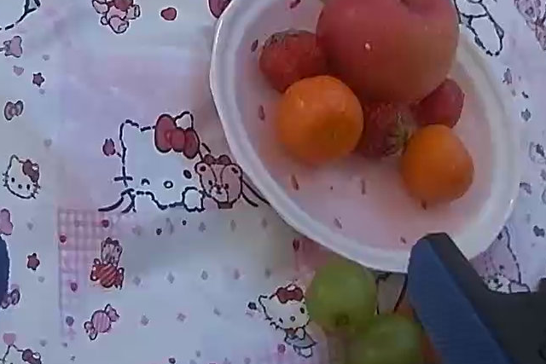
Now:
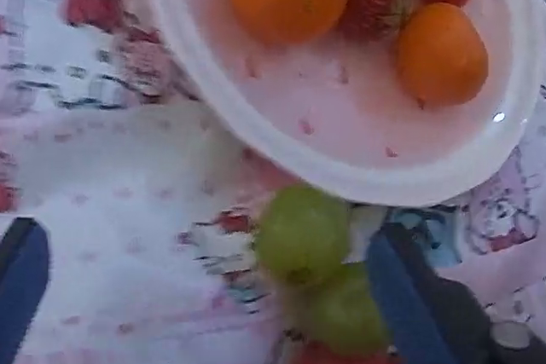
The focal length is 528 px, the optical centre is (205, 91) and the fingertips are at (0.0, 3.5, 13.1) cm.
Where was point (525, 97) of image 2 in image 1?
[508, 194]
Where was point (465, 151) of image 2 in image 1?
[461, 238]
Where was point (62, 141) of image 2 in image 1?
[159, 233]
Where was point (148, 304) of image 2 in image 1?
[230, 350]
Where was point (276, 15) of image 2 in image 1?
[311, 142]
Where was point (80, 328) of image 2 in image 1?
out of view
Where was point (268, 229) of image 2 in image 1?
[317, 289]
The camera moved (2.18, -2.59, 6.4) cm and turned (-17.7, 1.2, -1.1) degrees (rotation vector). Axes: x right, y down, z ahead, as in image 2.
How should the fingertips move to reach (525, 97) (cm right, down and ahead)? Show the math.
Same point in image 1: (508, 194)
Lens distortion: too large to triangulate
Depth ≈ 21.2 cm
Right of the camera ≈ 14.8 cm
Down from the camera ≈ 0.3 cm
Offset = (right, down, depth) − fingertips = (14.8, 0.3, 21.2) − (0.0, 3.5, 13.1) = (14.8, -3.2, 8.1) cm
Is that point where the fingertips would close? no
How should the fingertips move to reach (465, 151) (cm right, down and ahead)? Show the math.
Same point in image 1: (461, 238)
Lens distortion: too large to triangulate
Depth ≈ 20.1 cm
Right of the camera ≈ 10.9 cm
Down from the camera ≈ 2.5 cm
Offset = (right, down, depth) − fingertips = (10.9, 2.5, 20.1) − (0.0, 3.5, 13.1) = (10.9, -1.0, 7.0) cm
Is that point where the fingertips would close? no
